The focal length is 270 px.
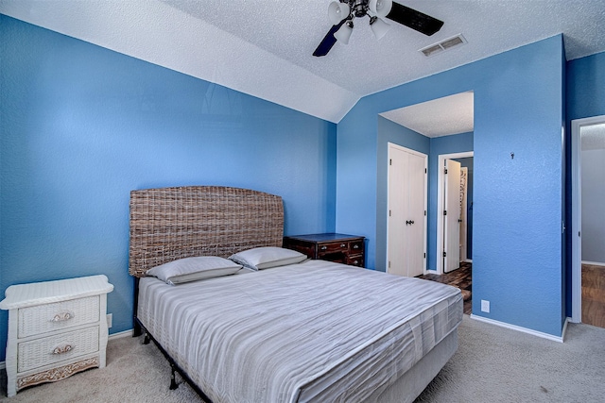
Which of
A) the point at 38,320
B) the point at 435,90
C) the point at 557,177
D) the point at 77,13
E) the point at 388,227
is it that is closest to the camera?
the point at 38,320

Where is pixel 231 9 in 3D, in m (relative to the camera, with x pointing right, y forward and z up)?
(-0.60, 2.28, 1.60)

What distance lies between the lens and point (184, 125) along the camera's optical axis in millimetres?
2803

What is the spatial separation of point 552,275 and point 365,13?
110 inches

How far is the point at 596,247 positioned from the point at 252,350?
8.05 meters

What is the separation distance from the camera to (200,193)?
9.22 ft

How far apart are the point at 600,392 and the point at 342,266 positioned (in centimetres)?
191

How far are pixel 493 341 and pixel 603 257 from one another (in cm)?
569

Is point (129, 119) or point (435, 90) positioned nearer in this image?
point (129, 119)

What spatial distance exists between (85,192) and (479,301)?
12.9 feet

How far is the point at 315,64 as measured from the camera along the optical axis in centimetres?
320

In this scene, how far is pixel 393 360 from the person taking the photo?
127 centimetres

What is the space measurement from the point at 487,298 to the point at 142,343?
11.1 ft

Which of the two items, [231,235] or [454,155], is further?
[454,155]

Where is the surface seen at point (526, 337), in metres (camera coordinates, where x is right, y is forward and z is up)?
(2.09, 2.55, -1.27)

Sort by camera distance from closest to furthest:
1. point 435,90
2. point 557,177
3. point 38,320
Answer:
point 38,320 → point 557,177 → point 435,90

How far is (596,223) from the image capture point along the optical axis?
19.2 feet

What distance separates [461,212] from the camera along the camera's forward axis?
19.0ft

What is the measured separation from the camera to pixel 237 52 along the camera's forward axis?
9.25 ft

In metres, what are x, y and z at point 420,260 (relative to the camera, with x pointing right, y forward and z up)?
(2.10, 4.87, -1.04)

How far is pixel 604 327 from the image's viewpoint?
276cm

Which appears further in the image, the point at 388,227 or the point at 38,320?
the point at 388,227

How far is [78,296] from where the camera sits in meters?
1.84
